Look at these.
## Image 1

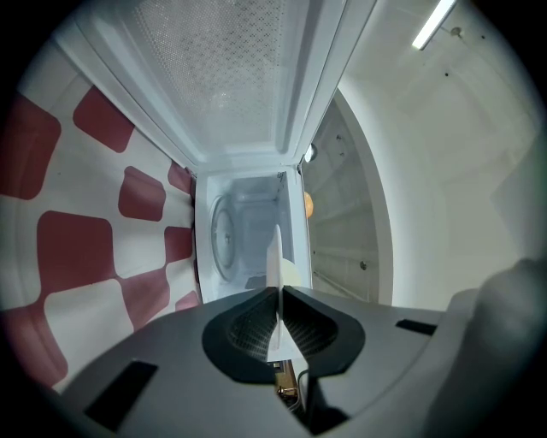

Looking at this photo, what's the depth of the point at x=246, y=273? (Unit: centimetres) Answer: ~45.5 centimeters
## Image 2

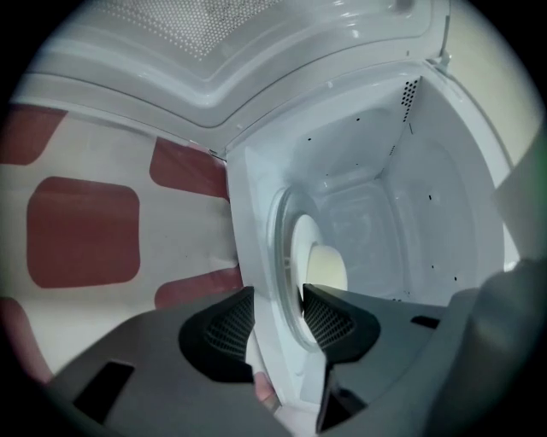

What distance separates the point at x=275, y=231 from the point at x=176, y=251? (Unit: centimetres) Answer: ~8.6 centimeters
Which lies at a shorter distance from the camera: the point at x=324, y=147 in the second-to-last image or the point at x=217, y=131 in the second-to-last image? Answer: the point at x=217, y=131 in the second-to-last image
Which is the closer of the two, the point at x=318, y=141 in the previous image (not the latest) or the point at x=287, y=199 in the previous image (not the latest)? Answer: the point at x=287, y=199 in the previous image (not the latest)
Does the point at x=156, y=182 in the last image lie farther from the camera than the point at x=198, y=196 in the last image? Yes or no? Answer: no
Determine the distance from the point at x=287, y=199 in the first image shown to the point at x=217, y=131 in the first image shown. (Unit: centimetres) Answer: ~18.7 centimeters
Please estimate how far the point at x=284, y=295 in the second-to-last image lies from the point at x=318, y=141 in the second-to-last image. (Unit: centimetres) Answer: ~503.3 centimeters
